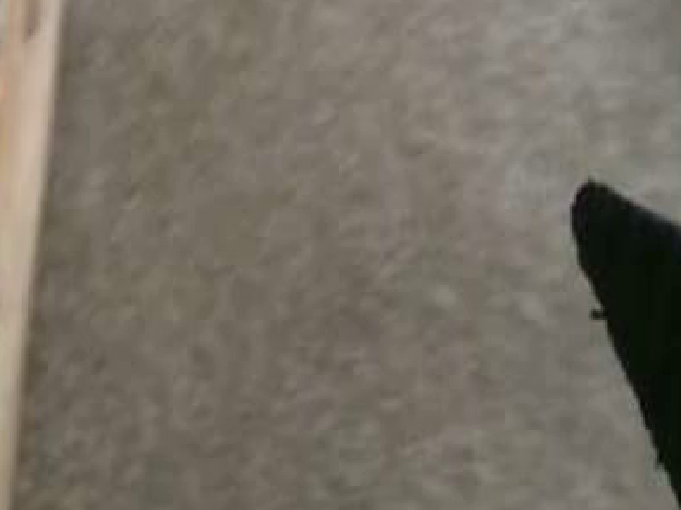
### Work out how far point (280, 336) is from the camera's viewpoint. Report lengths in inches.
7.5 in

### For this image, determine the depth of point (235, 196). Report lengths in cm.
19.8 cm

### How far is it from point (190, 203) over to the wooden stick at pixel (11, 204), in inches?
1.6 in

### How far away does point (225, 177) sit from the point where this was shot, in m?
0.199 m

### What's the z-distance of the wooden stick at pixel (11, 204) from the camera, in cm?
17.9 cm

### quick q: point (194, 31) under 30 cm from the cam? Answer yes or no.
yes

